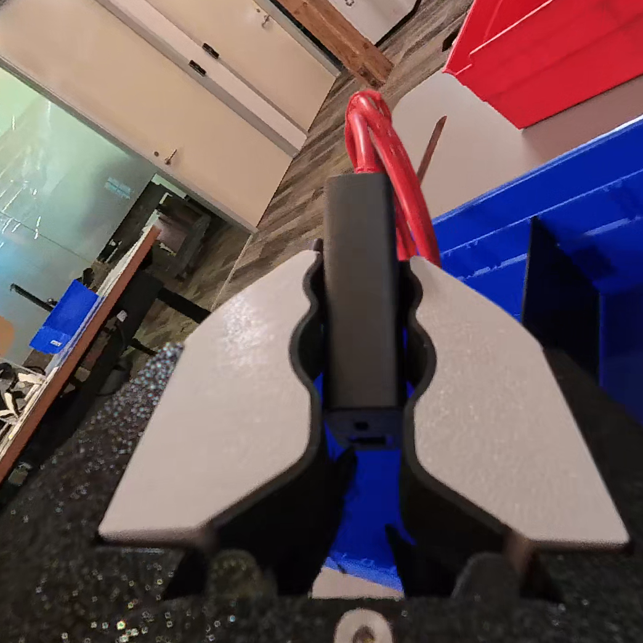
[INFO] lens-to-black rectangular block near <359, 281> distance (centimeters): 10.9
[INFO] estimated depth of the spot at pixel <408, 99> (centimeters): 80.3
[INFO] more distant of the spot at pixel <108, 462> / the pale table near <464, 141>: pale table near <464, 141>
